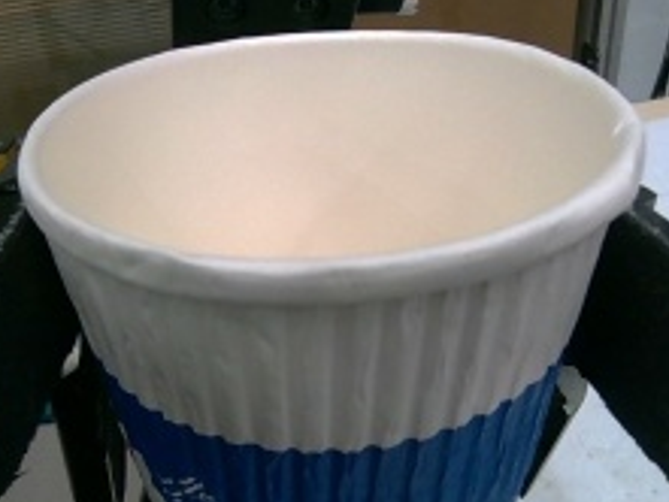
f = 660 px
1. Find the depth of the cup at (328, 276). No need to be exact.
6 centimeters
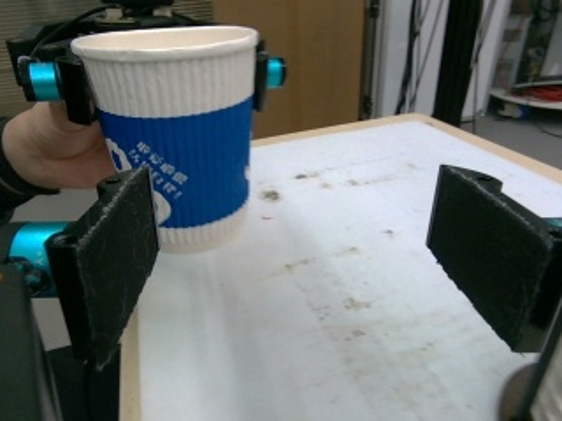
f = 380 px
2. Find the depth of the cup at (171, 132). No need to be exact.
14 centimeters
